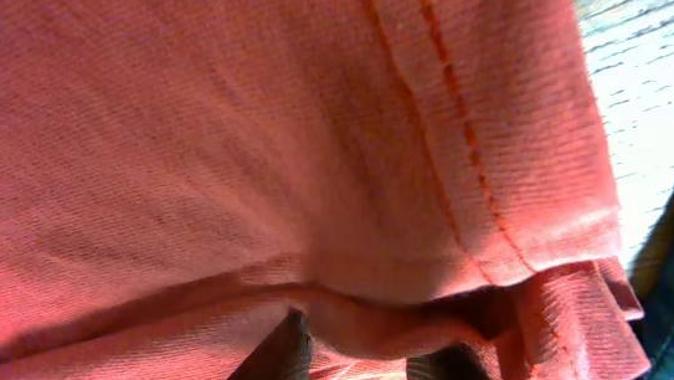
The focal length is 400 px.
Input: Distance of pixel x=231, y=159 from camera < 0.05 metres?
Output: No
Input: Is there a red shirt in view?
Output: Yes
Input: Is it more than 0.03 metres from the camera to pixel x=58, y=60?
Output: Yes
